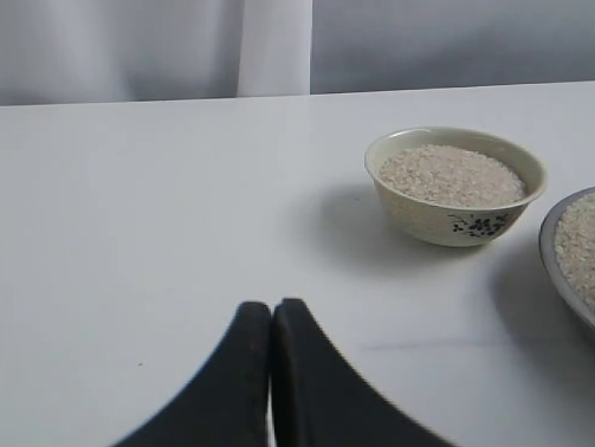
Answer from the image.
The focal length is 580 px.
- Estimate how far from the lens the point at 112,91 is. Report lengths in metres.
- That's 0.673 m.
- Estimate how far from the lens the point at 247,214 is. Report lengths in metres.
- That's 0.466 m.
- Estimate how far from the lens the point at 302,83 is. Report lengths in metres.
- That's 0.668 m.
